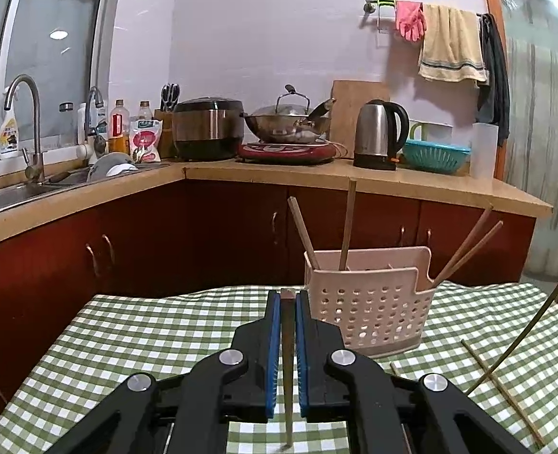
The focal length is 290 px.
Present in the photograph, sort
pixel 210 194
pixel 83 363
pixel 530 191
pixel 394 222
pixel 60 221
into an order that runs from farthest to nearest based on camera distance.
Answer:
pixel 530 191
pixel 210 194
pixel 394 222
pixel 60 221
pixel 83 363

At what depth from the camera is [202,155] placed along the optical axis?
3.348 feet

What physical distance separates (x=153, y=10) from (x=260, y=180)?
1303mm

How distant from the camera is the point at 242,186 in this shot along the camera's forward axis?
0.861m

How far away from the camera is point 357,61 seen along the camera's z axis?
1129 millimetres

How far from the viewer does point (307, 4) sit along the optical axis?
110.7 cm

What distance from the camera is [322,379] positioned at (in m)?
0.067

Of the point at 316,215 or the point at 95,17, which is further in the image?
the point at 95,17

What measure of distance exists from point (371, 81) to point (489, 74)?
0.532 meters

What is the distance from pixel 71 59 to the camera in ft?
3.277

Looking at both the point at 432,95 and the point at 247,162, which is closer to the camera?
the point at 247,162

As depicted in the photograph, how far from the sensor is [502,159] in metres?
0.996

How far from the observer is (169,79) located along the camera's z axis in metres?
1.474

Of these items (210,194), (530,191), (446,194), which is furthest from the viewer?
(530,191)

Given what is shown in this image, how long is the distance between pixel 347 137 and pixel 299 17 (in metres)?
0.646

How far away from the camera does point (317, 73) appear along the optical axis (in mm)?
1206

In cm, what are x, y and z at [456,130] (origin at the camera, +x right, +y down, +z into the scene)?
(76.6, -42.0, 106.1)

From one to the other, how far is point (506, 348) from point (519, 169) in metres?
1.365

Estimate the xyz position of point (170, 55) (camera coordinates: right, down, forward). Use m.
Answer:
(-0.641, -0.997, 1.426)

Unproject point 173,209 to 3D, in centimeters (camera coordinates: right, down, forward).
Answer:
(-33.3, -5.3, 88.7)

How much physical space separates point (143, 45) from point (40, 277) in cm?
133.2

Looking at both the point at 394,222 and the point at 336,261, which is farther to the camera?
the point at 394,222

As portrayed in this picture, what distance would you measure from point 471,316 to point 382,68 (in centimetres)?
108.8
